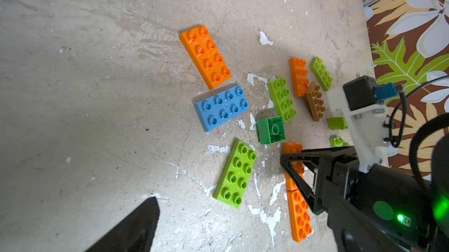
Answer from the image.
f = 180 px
1. Is the orange brick near (298, 64) neither left of the centre nor in the exact middle of the photo?
yes
2. If I poke the left side of the orange brick near (298, 64), as seen in the image, does it move closer to the lego near (197, 41)?
no
